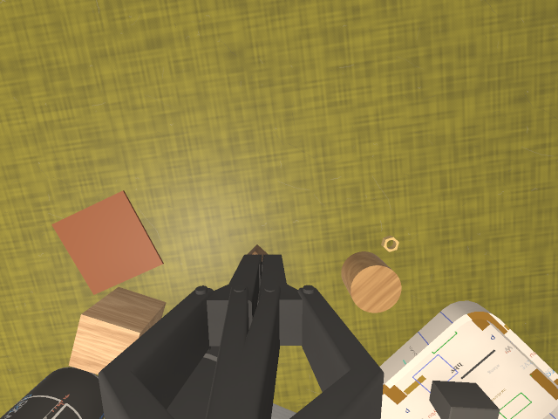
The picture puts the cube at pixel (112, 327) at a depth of 215 millimeters.
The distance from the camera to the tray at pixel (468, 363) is 269 millimeters.
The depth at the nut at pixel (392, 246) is 250 millimeters.
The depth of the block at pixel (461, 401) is 248 millimeters.
